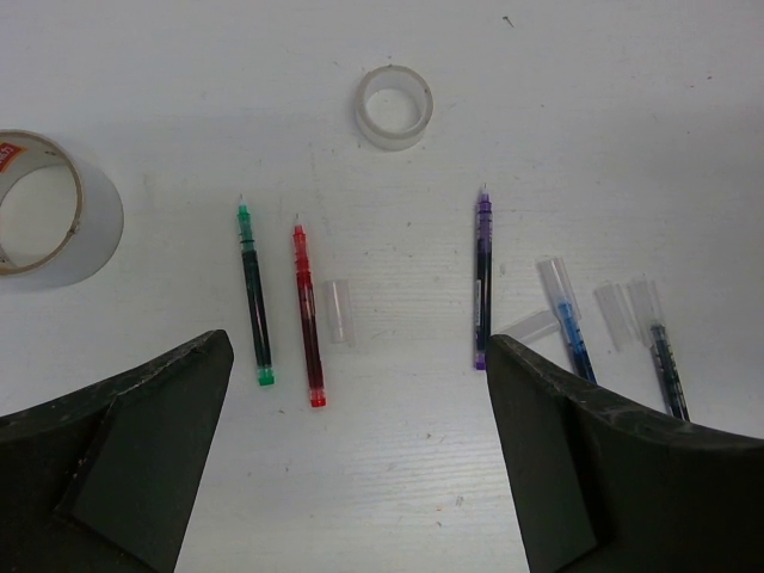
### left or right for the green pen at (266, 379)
left

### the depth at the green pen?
approx. 29.1 centimetres

